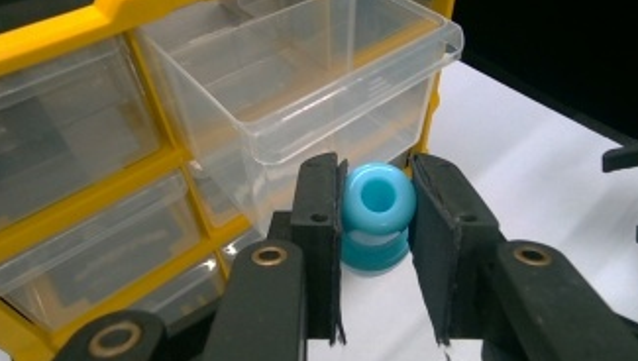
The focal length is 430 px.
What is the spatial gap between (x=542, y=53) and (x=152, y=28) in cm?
138.1

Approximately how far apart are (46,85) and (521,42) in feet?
4.760

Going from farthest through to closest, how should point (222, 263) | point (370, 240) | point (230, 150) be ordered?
point (222, 263) > point (230, 150) > point (370, 240)

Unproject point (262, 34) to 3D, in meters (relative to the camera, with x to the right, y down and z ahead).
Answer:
(-0.029, -0.075, 0.216)

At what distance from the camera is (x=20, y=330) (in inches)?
10.01

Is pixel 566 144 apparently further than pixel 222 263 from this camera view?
Yes

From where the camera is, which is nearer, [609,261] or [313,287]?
[313,287]

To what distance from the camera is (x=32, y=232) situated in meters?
0.226

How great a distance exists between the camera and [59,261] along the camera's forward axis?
0.799ft

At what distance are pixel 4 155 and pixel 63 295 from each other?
10.8 centimetres

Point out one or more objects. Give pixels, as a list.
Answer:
- pulled-out clear drawer [307, 77]

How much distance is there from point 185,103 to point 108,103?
5.4 centimetres

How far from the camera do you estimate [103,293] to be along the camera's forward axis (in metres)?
0.291

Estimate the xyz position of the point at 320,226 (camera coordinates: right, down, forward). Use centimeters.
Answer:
(0.0, 0.8, 7.7)

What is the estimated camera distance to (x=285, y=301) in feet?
0.202

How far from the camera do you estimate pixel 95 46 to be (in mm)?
192

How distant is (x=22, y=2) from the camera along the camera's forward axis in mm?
195

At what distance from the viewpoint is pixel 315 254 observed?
78 millimetres
